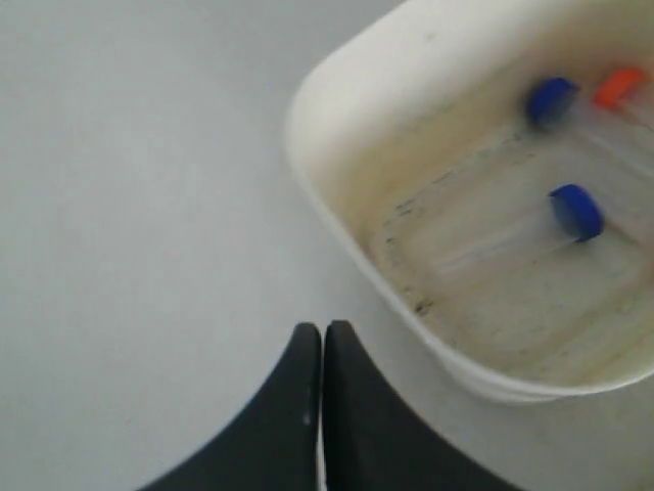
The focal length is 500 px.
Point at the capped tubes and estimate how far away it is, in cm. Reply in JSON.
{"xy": [574, 212], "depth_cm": 31.1}
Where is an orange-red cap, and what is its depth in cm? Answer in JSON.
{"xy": [620, 86], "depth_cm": 34.2}
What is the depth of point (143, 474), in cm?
31.3
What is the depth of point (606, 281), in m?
0.30
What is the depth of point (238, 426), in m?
0.07
